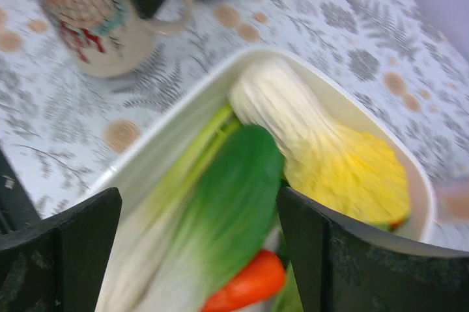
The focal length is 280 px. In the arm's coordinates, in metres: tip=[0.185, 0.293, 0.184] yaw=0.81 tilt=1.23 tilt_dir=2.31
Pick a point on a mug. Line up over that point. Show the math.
Mug: at (108, 37)
Spot straight below the gripper: (176, 222)
Error right in the picture ~ -0.070 m
Error up in the picture ~ 0.153 m
Picture right, in the arm's axes = (cos(yaw), sin(yaw)) = (cos(0.81), sin(0.81)) = (0.689, 0.724)
Picture up, in the arm's axes = (-sin(yaw), cos(yaw)) = (-0.724, 0.689)
Move = error right * picture right + error up * picture up = -0.070 * (0.689, 0.724) + 0.153 * (-0.724, 0.689) = (-0.159, 0.055) m
New position = tip + move = (0.185, 0.293) + (-0.159, 0.055) = (0.026, 0.348) m
Length of the move = sqrt((-0.159)**2 + 0.055**2) = 0.168 m
Lined up before the move (within 0.02 m)? 0.168 >= 0.02, so no
